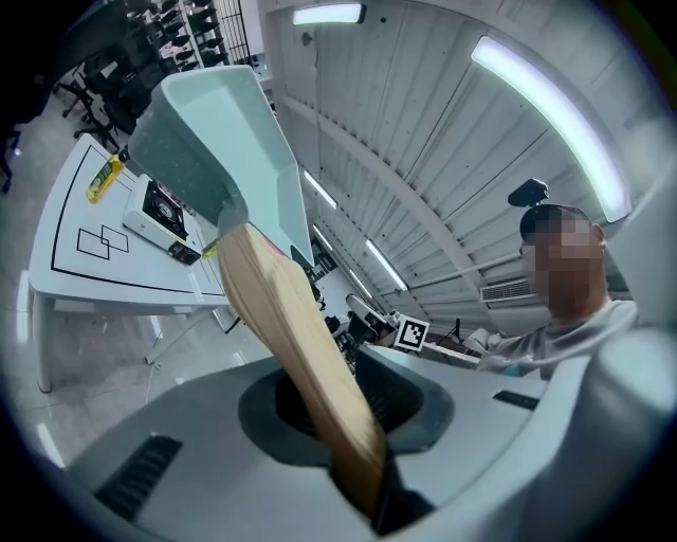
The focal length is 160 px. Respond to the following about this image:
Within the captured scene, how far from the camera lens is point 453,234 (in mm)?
1769

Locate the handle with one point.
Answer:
(302, 360)

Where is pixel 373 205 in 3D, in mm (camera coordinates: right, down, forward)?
(643, -1225, 2847)

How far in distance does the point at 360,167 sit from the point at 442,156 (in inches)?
59.04

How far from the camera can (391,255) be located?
341.3cm

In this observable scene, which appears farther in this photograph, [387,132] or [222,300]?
[387,132]

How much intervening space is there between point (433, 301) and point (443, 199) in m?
2.20

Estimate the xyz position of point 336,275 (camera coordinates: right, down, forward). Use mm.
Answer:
(-91, 158, 5176)

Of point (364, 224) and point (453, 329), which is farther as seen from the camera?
point (364, 224)

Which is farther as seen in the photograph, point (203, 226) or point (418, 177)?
point (203, 226)

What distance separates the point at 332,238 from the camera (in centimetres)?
516.2

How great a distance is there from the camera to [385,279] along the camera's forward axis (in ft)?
14.40

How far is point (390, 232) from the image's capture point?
115.55 inches

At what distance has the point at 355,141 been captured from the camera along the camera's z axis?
200.8cm

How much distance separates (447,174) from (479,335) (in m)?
1.70

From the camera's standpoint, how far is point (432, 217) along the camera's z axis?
1.81m

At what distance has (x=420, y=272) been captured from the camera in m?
2.88

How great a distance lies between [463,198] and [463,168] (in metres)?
0.32
